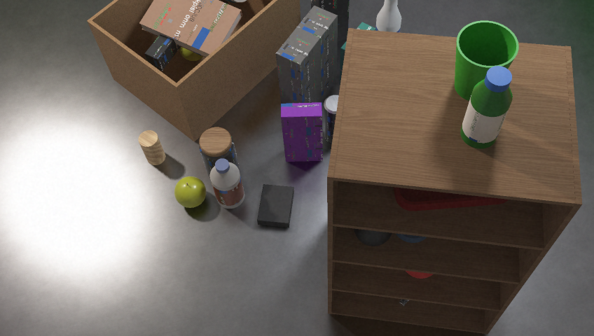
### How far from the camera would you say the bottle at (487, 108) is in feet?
Somewhere near 2.7 ft.

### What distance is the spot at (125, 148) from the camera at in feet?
I'd say 5.3 ft.

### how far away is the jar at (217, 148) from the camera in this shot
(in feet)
Estimated at 4.8 ft.

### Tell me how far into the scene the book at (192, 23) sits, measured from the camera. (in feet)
5.1 ft, roughly.

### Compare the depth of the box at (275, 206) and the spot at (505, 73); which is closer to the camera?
The spot at (505, 73) is nearer the lens.

